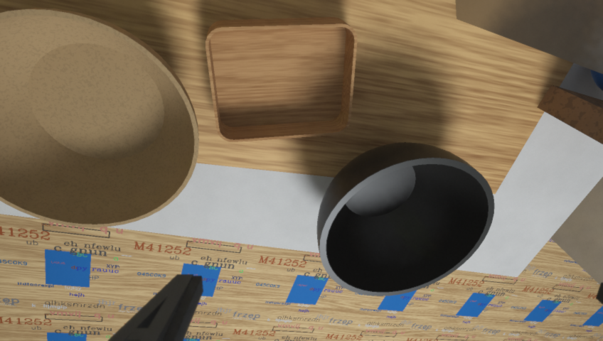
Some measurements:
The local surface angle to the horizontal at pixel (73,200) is 68°.
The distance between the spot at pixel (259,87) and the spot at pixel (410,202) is 17 cm.
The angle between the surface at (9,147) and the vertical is 34°.
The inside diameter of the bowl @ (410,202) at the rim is 12 cm.
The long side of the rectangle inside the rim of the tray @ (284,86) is 9 cm.
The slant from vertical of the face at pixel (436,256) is 10°.
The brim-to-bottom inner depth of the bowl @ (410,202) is 6 cm.
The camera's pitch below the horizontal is 56°.
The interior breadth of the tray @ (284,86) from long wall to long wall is 7 cm.
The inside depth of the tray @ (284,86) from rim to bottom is 2 cm.
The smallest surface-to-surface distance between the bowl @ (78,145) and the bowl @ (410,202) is 9 cm.
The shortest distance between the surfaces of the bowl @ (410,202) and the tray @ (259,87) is 2 cm.
